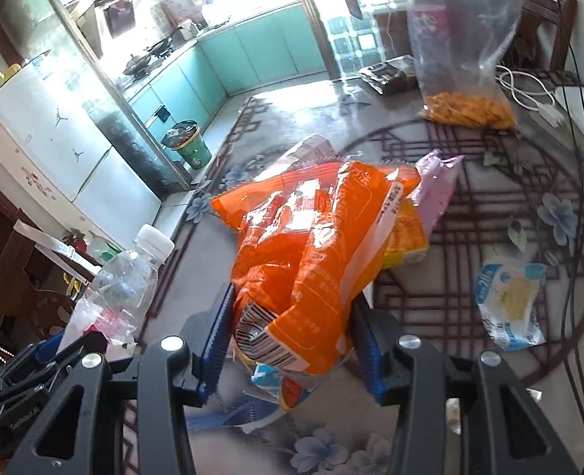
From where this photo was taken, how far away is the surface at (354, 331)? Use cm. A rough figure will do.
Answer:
9 cm
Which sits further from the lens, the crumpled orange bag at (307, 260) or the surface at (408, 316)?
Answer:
the surface at (408, 316)
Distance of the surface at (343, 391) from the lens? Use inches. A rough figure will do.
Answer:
10 in
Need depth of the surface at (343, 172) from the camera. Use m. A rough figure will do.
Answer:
0.12 m
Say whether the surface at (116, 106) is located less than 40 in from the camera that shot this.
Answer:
no
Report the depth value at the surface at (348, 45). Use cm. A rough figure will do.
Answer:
93 cm
